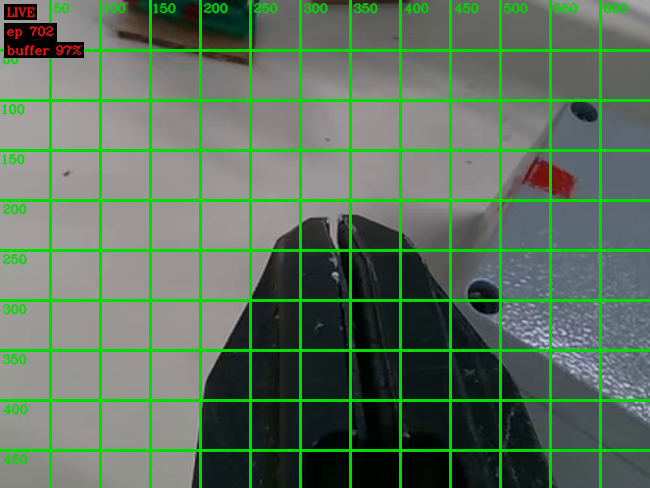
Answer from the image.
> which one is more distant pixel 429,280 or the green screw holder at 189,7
The green screw holder at 189,7 sits farther back.
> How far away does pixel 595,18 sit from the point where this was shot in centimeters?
The camera is 28.4 cm from pixel 595,18.
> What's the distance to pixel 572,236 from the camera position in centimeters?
15.1 cm, roughly.
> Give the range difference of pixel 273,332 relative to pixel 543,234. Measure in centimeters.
Something like -7.7 cm.
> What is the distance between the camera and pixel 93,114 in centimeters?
Maybe 20.3 cm.
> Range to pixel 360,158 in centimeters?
About 21.6 cm from the camera.
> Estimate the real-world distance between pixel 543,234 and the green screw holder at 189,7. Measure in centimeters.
Approximately 14.4 cm.
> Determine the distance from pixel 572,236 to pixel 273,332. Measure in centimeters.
Just about 10.1 cm.
